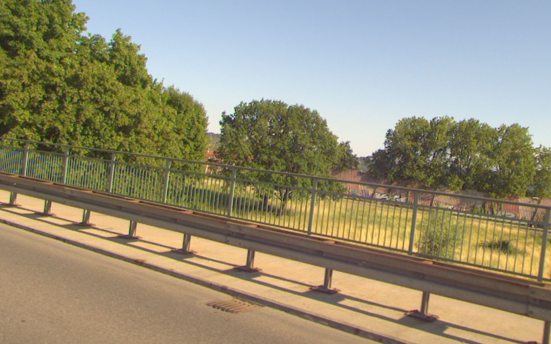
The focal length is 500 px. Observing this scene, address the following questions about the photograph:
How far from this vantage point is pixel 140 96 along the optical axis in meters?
28.8

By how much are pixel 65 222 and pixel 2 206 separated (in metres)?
2.09

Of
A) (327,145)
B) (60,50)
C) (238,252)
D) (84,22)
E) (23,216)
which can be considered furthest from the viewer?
(327,145)

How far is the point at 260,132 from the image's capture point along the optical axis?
7376 centimetres

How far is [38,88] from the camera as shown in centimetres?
2368

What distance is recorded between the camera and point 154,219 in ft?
26.2

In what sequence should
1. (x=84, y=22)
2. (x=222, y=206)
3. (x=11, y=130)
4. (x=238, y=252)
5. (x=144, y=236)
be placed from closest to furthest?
(x=238, y=252)
(x=144, y=236)
(x=222, y=206)
(x=11, y=130)
(x=84, y=22)

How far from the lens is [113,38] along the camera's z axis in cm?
3020

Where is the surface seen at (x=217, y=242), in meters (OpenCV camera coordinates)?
(-0.81, 0.95, 7.10)

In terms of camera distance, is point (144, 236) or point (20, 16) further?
point (20, 16)

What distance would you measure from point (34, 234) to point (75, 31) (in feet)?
81.8

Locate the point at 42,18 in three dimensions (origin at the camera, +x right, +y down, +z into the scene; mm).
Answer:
(-11685, -7443, 26987)

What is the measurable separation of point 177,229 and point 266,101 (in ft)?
207

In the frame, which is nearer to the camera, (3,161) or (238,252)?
(238,252)

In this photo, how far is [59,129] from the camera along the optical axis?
75.2ft

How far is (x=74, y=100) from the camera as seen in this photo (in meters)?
23.6

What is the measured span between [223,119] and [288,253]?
207 ft

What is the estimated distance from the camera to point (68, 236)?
28.0ft

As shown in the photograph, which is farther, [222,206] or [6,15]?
[6,15]

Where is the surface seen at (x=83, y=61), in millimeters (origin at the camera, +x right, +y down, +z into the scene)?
(-8980, -5007, 24931)

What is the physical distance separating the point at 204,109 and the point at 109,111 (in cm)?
4043

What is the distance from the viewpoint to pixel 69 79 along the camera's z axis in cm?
2420

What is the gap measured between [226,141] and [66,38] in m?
35.2
